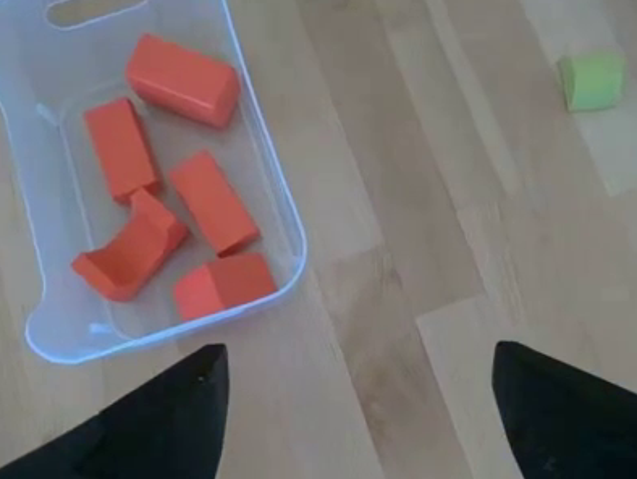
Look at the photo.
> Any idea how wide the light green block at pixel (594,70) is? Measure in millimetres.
39 mm
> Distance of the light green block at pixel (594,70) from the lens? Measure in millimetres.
324 mm
